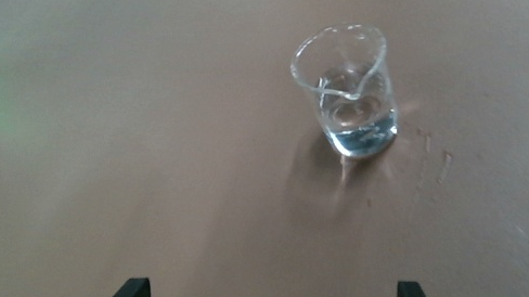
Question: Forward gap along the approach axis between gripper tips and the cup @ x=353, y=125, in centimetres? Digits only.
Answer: 7

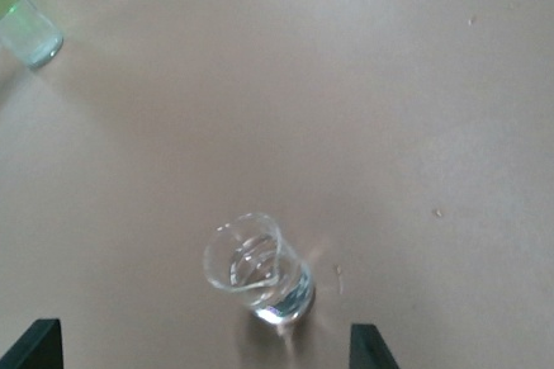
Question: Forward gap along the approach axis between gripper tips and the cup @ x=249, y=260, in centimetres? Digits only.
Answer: 16

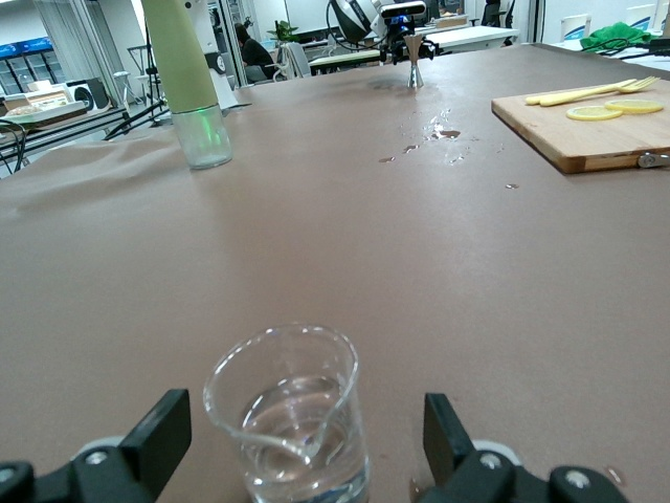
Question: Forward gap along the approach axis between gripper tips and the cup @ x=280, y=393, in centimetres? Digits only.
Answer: 3

